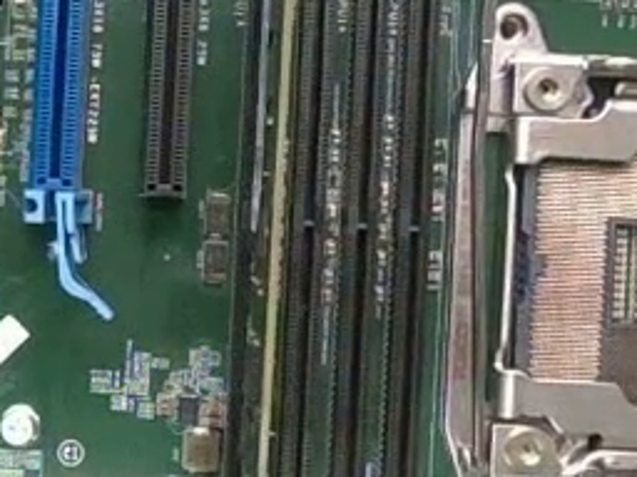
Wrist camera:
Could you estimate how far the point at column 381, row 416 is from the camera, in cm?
about 20 cm

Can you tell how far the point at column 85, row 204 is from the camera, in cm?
about 18 cm

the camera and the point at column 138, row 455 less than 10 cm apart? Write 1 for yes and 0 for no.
0

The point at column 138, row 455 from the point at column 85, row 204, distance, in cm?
about 5 cm

